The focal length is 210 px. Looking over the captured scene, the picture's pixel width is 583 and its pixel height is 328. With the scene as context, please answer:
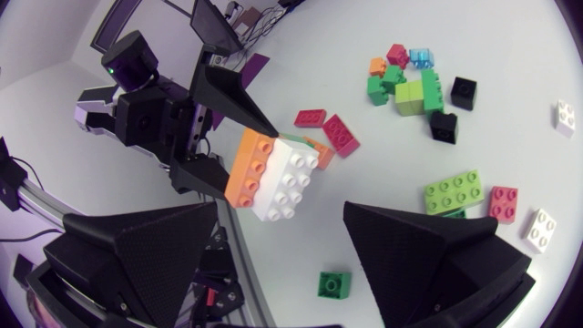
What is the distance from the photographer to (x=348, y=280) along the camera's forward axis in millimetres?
193

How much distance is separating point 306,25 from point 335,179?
581 millimetres

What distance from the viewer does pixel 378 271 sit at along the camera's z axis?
0.07 m

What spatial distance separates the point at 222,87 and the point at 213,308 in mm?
339

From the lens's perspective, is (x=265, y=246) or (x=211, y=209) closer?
(x=211, y=209)

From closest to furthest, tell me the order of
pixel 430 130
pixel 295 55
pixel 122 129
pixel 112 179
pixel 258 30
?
pixel 122 129 → pixel 430 130 → pixel 295 55 → pixel 258 30 → pixel 112 179

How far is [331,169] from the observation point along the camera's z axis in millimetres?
296

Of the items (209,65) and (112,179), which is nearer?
(209,65)

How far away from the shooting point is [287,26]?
763mm

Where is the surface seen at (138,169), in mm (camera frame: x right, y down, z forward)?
(-1293, 138, 1526)

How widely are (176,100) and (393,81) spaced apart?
26.1cm

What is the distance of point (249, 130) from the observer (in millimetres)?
151

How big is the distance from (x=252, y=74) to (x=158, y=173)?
1489 millimetres

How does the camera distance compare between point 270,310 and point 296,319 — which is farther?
point 270,310

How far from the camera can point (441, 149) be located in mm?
187

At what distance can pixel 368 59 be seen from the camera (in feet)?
1.10

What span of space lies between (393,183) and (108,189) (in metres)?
1.73

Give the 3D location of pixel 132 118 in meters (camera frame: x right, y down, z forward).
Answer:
(-0.130, -0.030, 0.143)

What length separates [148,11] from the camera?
169.9 cm

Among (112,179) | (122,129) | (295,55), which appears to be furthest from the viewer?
(112,179)

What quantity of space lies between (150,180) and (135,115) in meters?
1.78

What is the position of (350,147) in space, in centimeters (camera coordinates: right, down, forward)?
(9.0, -0.9, 27.0)

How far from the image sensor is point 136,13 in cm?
163.7
